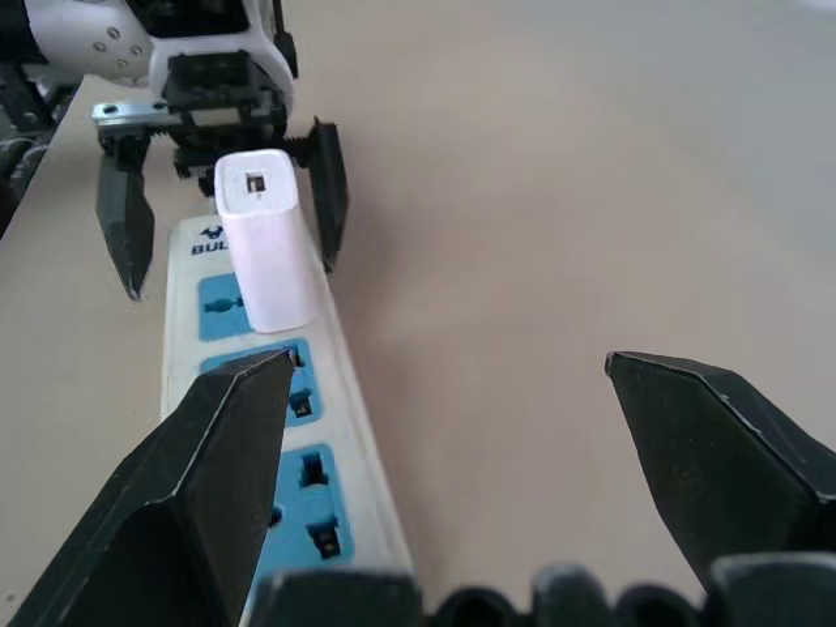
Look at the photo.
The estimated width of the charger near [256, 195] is twenty-three millimetres.
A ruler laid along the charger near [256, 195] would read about fifty-eight millimetres.
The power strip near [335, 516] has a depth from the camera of one hundred twenty-nine millimetres.
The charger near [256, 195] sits one hundred forty-nine millimetres from the camera.
